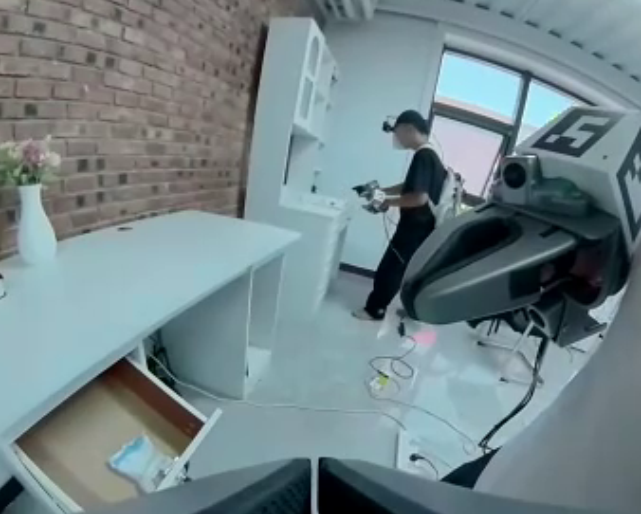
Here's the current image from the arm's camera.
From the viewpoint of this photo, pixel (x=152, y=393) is 53.8 centimetres away.
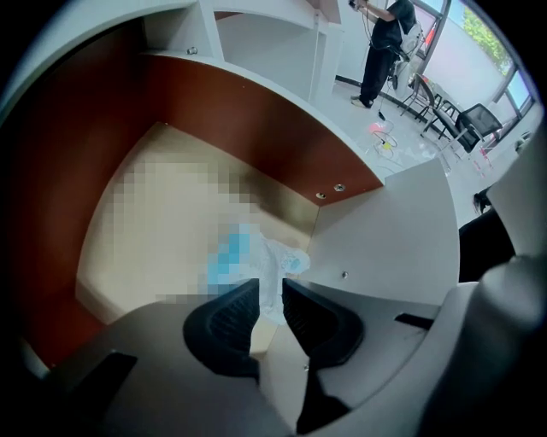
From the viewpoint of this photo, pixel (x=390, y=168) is 80.4 centimetres away.
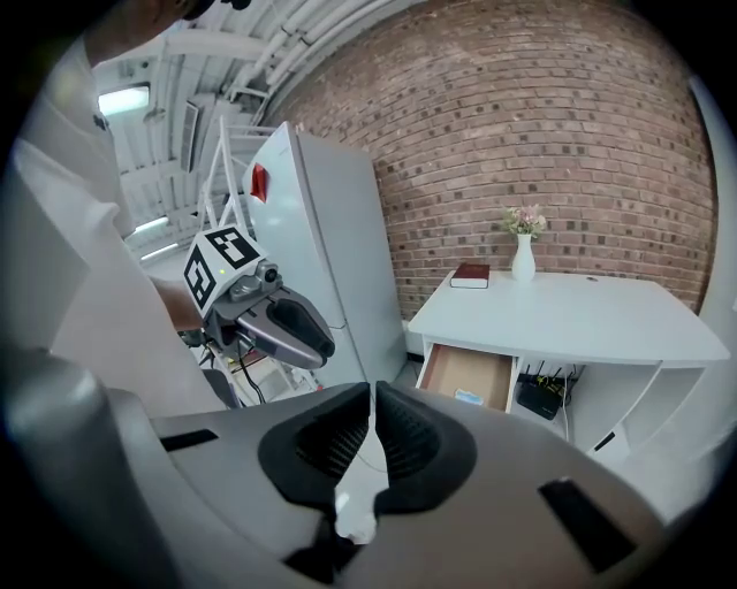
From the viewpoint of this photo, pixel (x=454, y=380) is 59.8 centimetres away.
